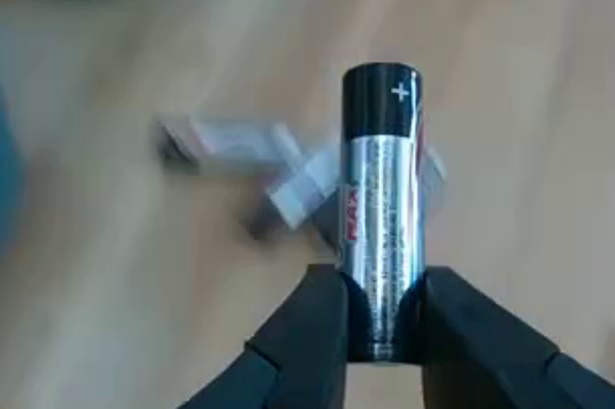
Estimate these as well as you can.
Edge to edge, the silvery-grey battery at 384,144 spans 1.2 cm.
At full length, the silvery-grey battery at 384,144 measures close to 4.4 cm.
